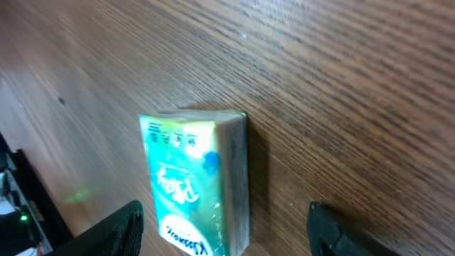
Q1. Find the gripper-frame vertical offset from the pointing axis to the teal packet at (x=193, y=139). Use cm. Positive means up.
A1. 2.6

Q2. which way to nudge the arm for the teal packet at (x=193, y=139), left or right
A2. left

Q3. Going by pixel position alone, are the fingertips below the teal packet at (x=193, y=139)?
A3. yes

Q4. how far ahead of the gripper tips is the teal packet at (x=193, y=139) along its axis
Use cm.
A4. 1.4

